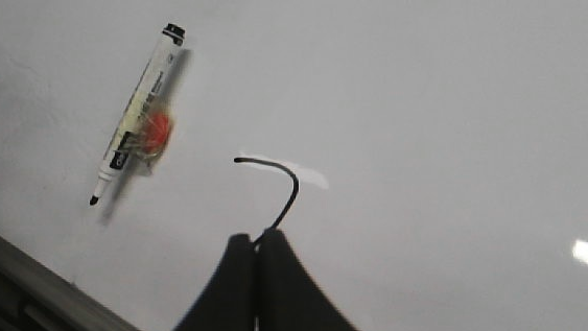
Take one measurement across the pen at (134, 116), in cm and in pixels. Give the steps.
Actual span ≈ 13.9 cm
Edges: (93, 204), (178, 26)
Apparent span = √((178 - 93)² + (204 - 26)²) = 197 px
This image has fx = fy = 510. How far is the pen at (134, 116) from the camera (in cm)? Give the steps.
Depth = focal length × actual span / apparent span = 510 × 13.9 / 197 = 36.0 cm
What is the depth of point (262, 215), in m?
0.300
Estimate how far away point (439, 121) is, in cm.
25.2
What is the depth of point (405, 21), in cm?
27.4
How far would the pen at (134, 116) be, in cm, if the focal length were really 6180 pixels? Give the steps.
Depth = focal length × actual span / apparent span = 6180 × 13.9 / 197 = 436.1 cm
